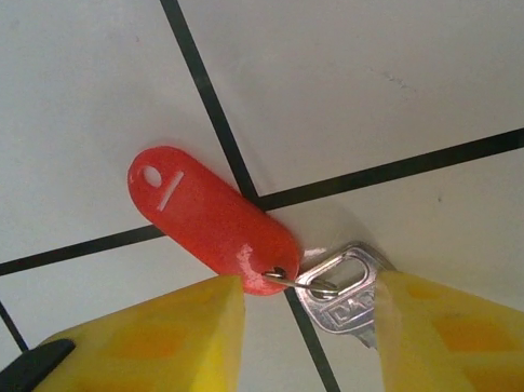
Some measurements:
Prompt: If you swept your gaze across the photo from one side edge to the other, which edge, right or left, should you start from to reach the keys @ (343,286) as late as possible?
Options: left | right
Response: left

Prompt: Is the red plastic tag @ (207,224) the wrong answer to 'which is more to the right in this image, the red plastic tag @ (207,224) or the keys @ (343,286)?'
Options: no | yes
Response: yes

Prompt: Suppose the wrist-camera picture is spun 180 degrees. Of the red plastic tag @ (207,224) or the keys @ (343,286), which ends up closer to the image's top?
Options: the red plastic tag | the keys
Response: the keys

